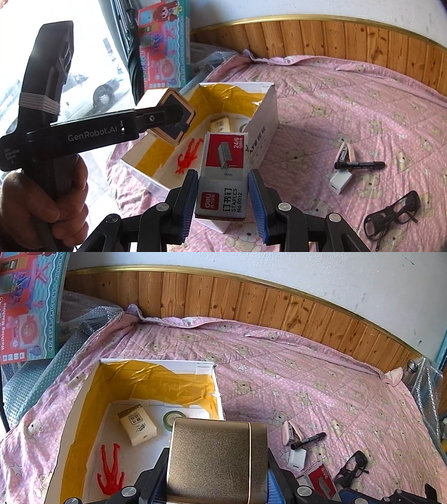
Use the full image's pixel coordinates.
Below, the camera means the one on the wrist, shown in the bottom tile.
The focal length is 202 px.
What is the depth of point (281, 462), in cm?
37.9
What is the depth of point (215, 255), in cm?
55.3
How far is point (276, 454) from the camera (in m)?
0.39
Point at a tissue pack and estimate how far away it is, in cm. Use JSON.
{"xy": [138, 425], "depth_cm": 35.8}
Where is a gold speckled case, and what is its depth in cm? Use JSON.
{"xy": [216, 460], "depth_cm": 9.7}
